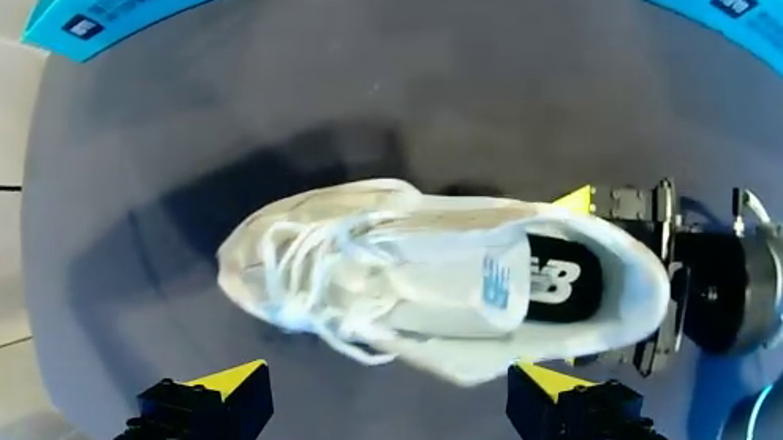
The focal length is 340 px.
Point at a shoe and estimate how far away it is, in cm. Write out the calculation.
Location: (434, 282)
Edges: (430, 371), (455, 197)
Apparent span = sqrt((455 - 430)**2 + (371 - 197)**2) = 176 px
Physical span ~ 9.1 cm
Distance from the camera = focal length * physical span / apparent span = 340 * 9.1 / 176 = 17.6 cm
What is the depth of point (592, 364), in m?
0.239
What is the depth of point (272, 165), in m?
0.263
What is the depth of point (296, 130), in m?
0.260
